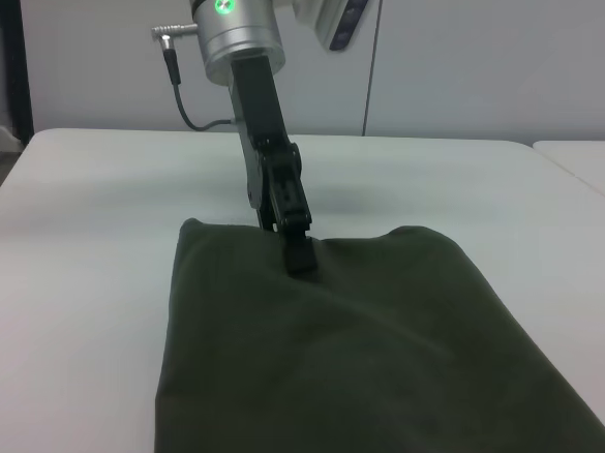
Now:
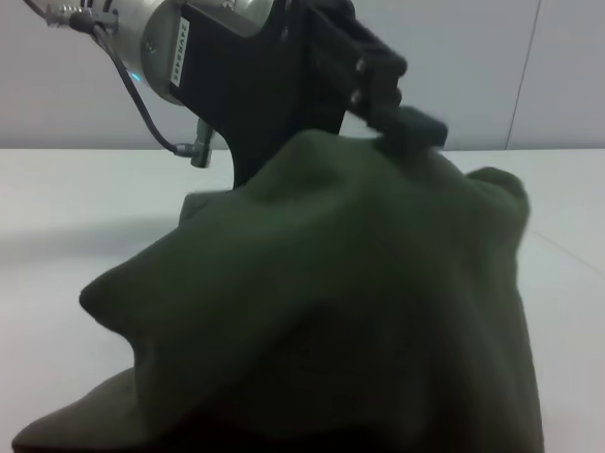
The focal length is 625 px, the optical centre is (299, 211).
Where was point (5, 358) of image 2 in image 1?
[92, 361]
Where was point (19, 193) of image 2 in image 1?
[120, 178]
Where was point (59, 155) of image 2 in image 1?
[161, 137]
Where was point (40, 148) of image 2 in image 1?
[144, 129]
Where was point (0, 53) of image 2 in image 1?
[107, 33]
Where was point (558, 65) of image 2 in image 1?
out of view
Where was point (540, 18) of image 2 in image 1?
out of view
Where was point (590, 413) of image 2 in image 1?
out of view
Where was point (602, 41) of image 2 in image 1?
out of view
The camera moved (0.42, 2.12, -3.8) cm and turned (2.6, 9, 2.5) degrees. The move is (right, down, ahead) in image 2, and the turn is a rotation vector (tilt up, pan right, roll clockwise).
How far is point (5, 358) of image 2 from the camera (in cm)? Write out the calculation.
Match in image 1: (92, 361)
Lens distortion: small
Without the rotation = (92, 361) rotated by (-2.6, -9, -2.5) degrees = (-19, 415)
Parallax in y = 415 - 358 = 57 px
Pixels from centre = 415 - 211 = 204 px
Depth = (focal length * move down - pixels from centre * move ahead) / parallax = (625 * 2.12 - 204 * (-3.8)) / 57 = (1325 - (-775.2)) / 57 = 2100.2 / 57 = 36.8 cm
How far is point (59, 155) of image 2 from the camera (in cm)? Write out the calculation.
Match in image 1: (161, 137)
Lens distortion: small
Without the rotation = (161, 137) rotated by (-2.6, -9, -2.5) degrees = (52, 171)
Parallax in y = 171 - 155 = 16 px
Pixels from centre = 171 - 211 = -40 px
Depth = (focal length * move down - pixels from centre * move ahead) / parallax = (625 * 2.12 - (-40) * (-3.8)) / 16 = (1325 - 152) / 16 = 1173 / 16 = 73.3 cm
